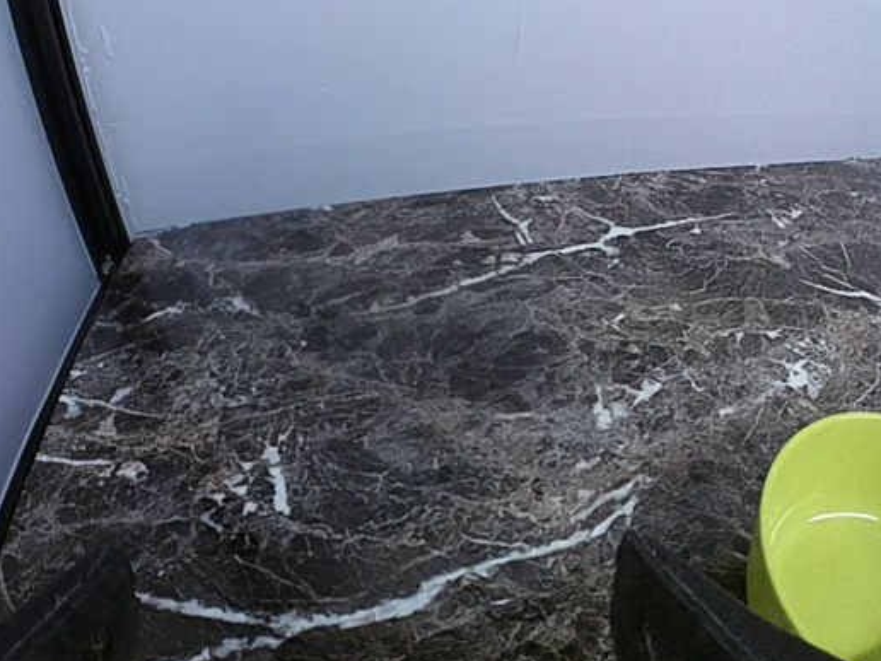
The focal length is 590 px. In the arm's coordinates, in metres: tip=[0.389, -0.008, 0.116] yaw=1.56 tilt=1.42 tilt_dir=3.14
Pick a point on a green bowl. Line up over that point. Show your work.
Green bowl: at (837, 545)
Spot straight below the gripper: below the image
Offset right in the image ~ 0.168 m
Offset up in the image ~ 0.025 m
Image right, in the arm's axes = (cos(yaw), sin(yaw)) = (cos(1.56), sin(1.56)) = (0.011, 1.000)
Image up, in the arm's axes = (-sin(yaw), cos(yaw)) = (-1.000, 0.011)
Move = offset right * image right + offset up * image up = 0.168 * (0.011, 1.000) + 0.025 * (-1.000, 0.011) = (-0.023, 0.168) m
Goal = tip + move = (0.389, -0.008) + (-0.023, 0.168) = (0.366, 0.160) m
Length of the move = sqrt((-0.023)**2 + 0.168**2) = 0.170 m
Lined up before the move (within 0.02 m)? 0.170 >= 0.02, so no
